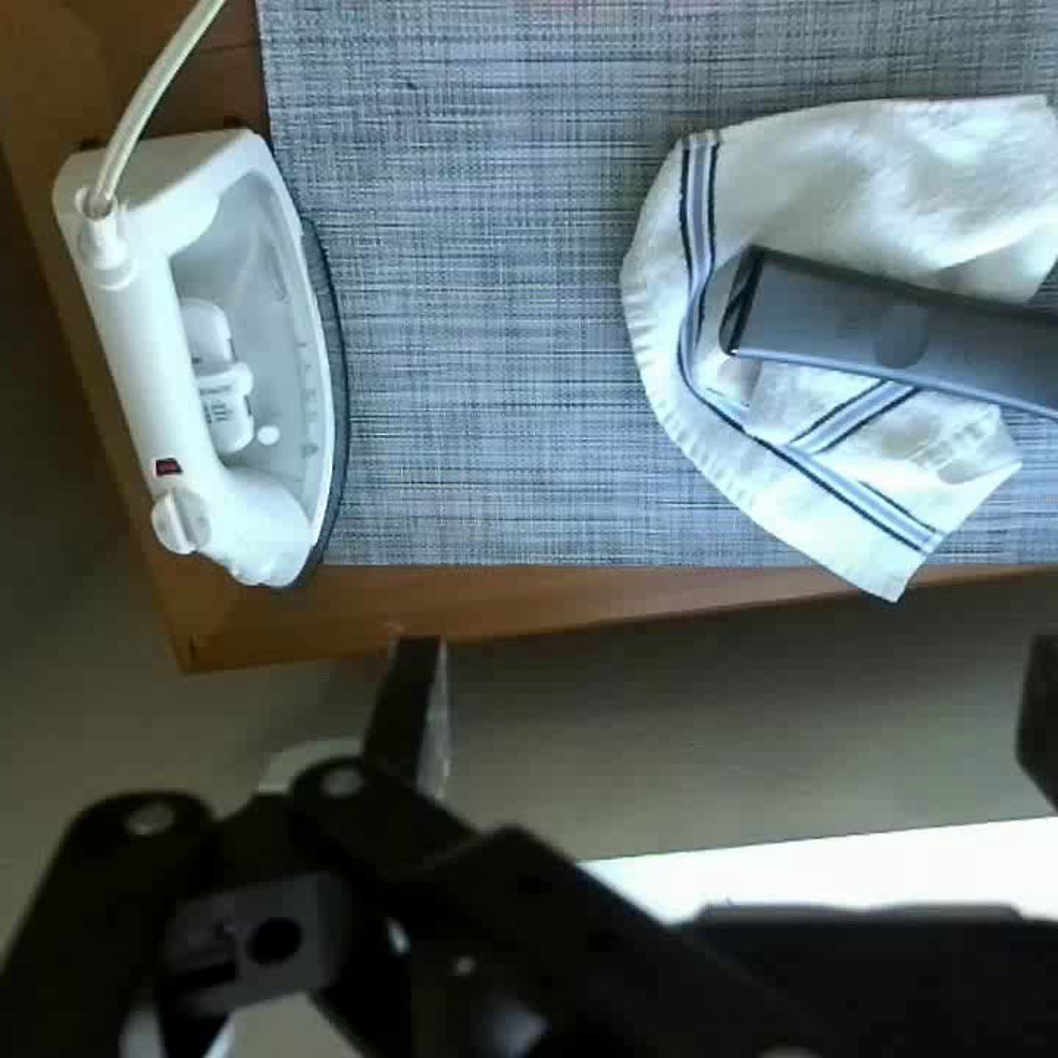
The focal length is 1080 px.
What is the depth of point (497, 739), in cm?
67.2
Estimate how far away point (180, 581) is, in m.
0.644
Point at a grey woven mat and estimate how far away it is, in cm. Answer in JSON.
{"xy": [485, 294], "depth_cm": 56.4}
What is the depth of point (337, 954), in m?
0.116
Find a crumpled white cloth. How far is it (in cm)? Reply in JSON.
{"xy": [869, 169], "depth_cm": 50.3}
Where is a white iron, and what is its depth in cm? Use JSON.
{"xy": [141, 354], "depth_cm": 45.8}
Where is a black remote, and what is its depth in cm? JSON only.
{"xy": [911, 335], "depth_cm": 51.3}
